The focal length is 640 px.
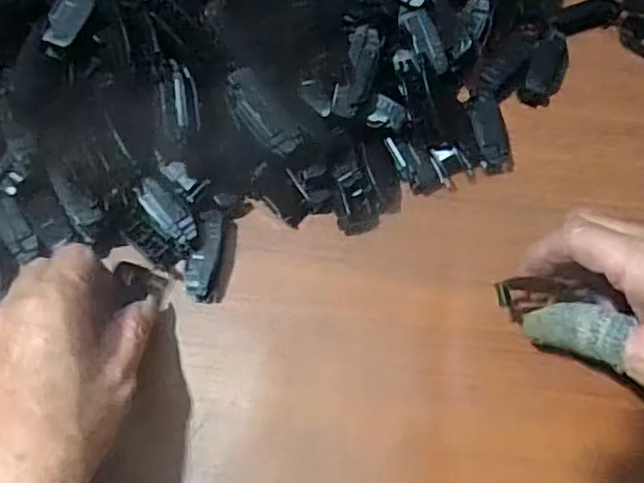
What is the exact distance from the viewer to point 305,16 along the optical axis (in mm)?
345

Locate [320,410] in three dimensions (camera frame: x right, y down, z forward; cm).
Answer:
(-0.1, 8.7, 32.9)

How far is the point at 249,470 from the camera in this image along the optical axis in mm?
321

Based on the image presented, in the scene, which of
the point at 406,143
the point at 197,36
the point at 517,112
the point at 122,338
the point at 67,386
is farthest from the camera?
the point at 517,112

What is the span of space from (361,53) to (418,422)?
19.3 centimetres

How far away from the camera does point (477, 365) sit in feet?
1.128

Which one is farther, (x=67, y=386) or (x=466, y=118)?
(x=466, y=118)

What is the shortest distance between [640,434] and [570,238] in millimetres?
117

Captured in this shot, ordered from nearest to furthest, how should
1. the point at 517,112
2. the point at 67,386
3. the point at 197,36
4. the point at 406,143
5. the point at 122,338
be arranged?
the point at 67,386
the point at 122,338
the point at 197,36
the point at 406,143
the point at 517,112

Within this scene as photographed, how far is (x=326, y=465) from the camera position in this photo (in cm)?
32.1

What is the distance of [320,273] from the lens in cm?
35.5

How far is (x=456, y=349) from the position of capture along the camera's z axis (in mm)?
345

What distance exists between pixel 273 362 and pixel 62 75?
0.181 meters

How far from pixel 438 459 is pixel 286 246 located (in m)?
0.137

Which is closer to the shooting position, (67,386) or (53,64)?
(67,386)

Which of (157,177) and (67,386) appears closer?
(67,386)

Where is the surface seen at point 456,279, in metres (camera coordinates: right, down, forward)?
(0.074, 0.021, 0.358)

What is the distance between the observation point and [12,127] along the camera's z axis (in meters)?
0.324

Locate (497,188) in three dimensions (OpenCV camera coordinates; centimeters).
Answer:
(10.3, -3.1, 38.5)

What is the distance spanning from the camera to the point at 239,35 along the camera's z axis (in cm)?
33.7

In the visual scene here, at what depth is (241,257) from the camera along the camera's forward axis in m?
0.359

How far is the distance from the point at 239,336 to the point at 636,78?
294 mm
